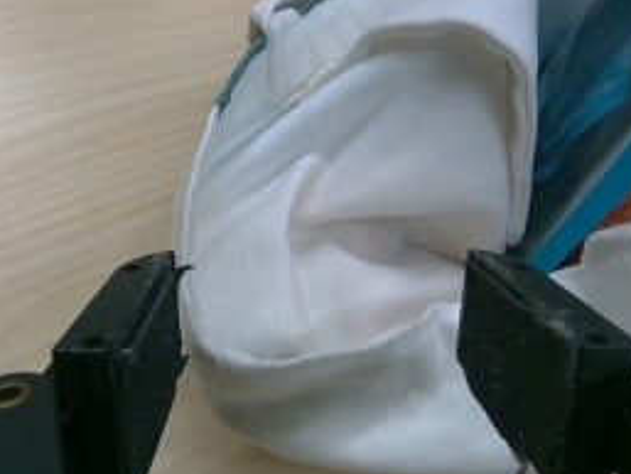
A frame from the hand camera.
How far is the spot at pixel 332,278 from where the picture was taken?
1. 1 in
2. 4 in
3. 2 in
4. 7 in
4
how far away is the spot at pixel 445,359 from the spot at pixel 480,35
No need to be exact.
4 in
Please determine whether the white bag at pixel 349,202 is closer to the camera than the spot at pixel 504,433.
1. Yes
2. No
2
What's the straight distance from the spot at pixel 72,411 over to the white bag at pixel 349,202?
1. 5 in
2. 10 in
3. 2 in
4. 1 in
1
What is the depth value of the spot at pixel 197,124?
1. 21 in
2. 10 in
2
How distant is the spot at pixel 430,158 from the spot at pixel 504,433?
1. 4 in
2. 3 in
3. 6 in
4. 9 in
1
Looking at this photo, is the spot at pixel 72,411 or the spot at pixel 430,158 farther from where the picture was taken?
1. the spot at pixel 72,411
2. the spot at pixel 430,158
2
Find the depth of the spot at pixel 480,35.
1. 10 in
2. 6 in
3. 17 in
2
